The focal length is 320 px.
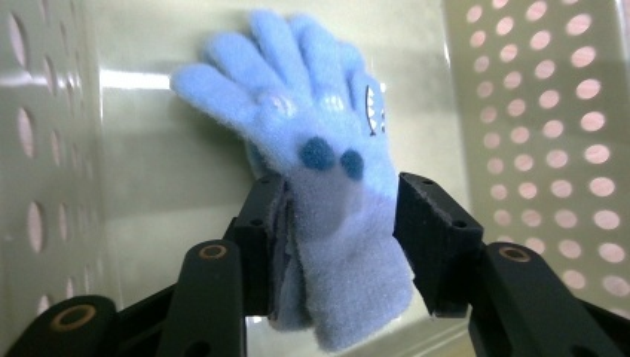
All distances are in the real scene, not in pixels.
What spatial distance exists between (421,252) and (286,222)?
0.039m

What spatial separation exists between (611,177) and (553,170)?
2.2 centimetres

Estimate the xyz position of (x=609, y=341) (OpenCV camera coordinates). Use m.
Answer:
(0.042, 0.023, 0.046)

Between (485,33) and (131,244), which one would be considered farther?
(485,33)

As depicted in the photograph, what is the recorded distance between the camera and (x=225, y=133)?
13.9 centimetres

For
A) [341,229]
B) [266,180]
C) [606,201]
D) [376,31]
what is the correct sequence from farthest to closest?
[376,31], [606,201], [341,229], [266,180]

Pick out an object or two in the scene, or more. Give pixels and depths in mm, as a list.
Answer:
- blue glove [327, 185]: 120 mm

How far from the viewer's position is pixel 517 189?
17.7cm

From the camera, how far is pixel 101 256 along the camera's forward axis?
11.1cm

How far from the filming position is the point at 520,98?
0.172 m

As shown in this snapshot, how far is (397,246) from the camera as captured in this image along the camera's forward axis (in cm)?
11.6

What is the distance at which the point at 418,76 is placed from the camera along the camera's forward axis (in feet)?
0.633

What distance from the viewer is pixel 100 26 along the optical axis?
0.119 metres

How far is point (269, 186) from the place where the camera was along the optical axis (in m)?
0.090

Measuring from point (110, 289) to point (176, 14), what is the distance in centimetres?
11.0

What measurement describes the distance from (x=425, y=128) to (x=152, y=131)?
5.78 inches

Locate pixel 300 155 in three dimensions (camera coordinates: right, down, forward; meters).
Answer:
(-0.005, -0.008, 0.112)

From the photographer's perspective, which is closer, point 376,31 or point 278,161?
point 278,161
